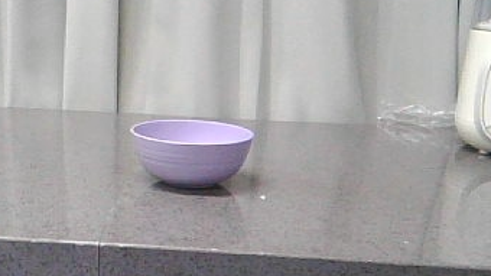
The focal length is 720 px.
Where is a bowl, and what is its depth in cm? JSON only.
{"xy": [185, 152], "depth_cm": 72.4}
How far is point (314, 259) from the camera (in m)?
0.59
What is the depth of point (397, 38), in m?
1.18
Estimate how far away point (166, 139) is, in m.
0.83
